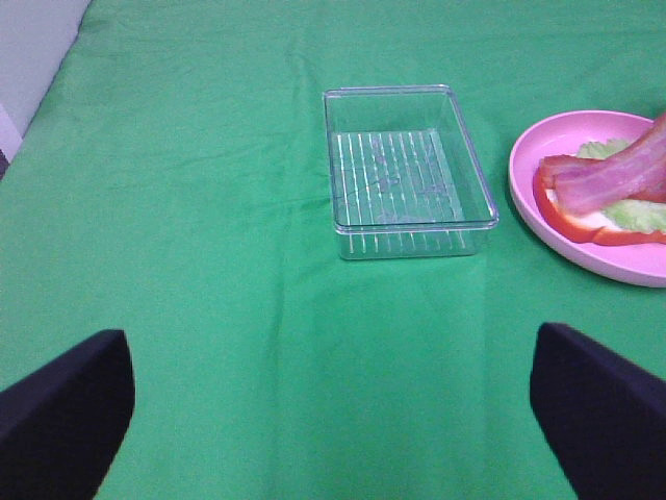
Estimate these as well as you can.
Query: Which lies at a shorter distance from the camera: the spot at (237, 394) or the spot at (189, 158)?
Result: The spot at (237, 394)
Query: What's the distance to the spot at (475, 371) from the camera position in millimetres?
Result: Roughly 379 mm
Query: Depth to the spot at (226, 336), please. Answer in millimetres.
Result: Roughly 394 mm
